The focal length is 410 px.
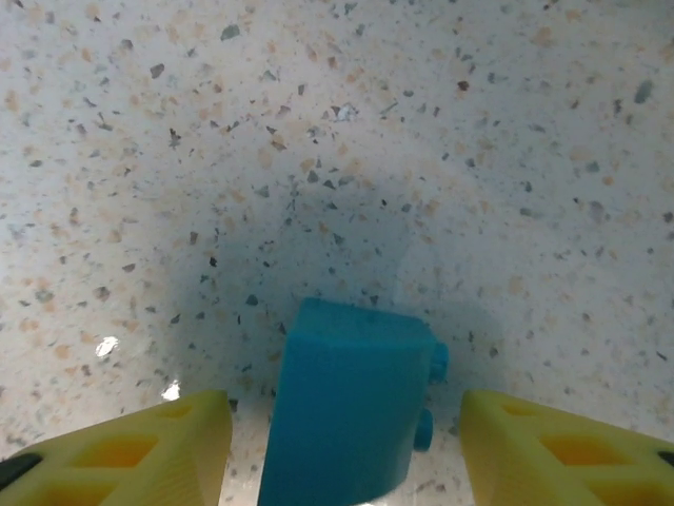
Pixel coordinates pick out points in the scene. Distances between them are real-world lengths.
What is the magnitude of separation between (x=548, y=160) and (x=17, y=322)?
13.1 centimetres

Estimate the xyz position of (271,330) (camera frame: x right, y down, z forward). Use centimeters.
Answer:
(-1.6, 1.7, 9.8)

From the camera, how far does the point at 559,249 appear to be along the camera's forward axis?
9.6 cm

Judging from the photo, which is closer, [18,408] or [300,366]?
[300,366]

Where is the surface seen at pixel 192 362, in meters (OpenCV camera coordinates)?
(-0.035, 0.025, 0.099)

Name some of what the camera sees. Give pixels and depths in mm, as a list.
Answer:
- table [317, 127]: 94 mm
- blue brick [344, 416]: 71 mm

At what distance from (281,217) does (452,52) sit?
0.176 ft

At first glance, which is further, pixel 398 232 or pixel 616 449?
pixel 398 232

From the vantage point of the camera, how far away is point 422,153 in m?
0.094

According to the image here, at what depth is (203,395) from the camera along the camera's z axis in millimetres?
85

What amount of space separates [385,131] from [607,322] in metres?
0.069

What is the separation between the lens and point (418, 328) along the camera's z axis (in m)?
0.088

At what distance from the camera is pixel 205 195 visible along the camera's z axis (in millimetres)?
95

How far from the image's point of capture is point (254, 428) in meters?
0.100

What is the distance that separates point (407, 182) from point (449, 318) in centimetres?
3.3

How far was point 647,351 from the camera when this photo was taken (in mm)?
98

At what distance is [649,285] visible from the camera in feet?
0.317

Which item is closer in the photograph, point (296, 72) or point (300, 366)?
point (300, 366)
